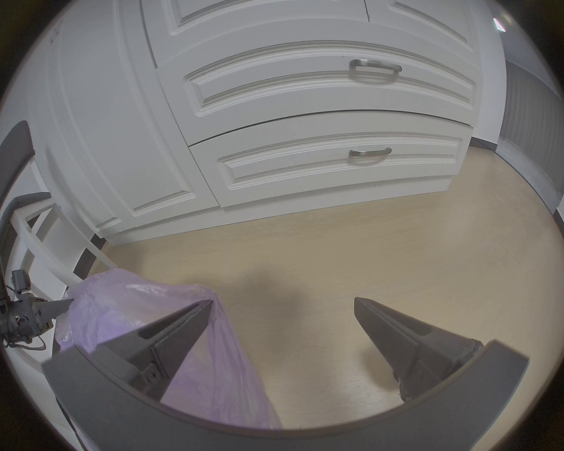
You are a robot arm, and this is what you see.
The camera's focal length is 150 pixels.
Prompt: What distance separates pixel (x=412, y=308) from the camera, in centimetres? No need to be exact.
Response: 22cm

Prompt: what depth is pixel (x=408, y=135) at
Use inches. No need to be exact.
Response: 10in

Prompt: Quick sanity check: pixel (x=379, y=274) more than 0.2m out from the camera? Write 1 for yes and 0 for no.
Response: 1

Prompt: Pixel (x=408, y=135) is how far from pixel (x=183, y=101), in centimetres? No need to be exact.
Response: 49cm

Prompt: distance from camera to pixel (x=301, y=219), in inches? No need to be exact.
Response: 17in

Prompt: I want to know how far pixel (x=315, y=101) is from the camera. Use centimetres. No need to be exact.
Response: 23cm

